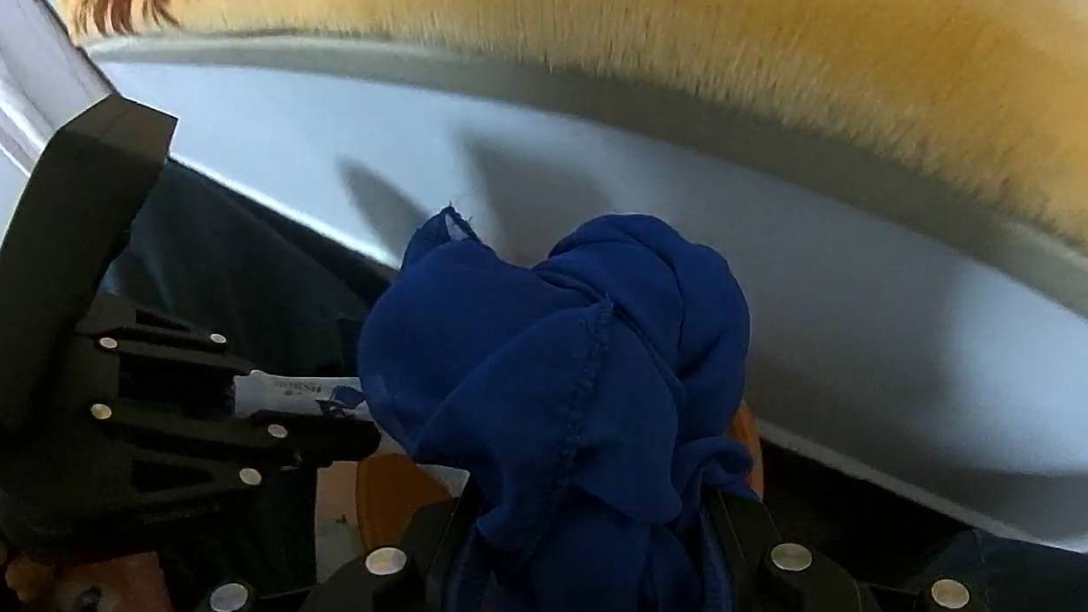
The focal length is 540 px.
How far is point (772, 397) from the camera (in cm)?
38.9
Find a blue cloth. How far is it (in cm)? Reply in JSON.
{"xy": [583, 381], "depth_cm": 9.4}
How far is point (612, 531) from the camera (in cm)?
9.3
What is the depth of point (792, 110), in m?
0.124
